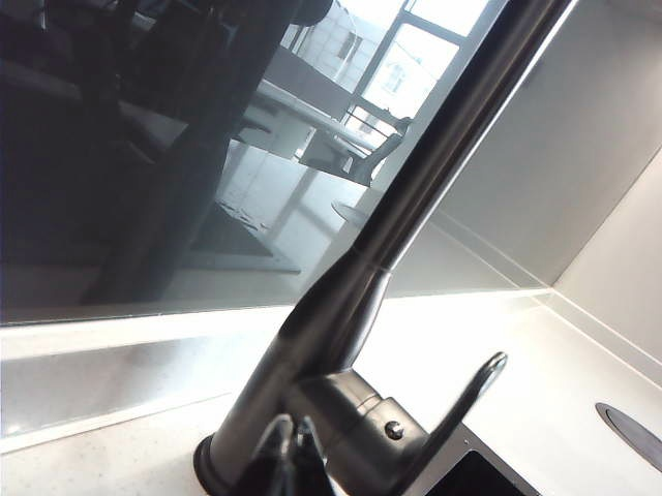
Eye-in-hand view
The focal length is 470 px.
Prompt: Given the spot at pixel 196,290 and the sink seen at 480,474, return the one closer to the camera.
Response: The spot at pixel 196,290.

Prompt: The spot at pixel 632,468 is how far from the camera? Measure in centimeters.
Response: 57.2 cm.

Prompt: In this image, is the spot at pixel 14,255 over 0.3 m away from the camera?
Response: No.

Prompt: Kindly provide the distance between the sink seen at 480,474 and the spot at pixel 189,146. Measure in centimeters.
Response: 35.5 cm.

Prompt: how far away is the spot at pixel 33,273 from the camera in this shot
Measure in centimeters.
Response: 20.1 cm.

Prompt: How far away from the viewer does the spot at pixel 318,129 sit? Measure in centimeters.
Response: 27.2 cm.

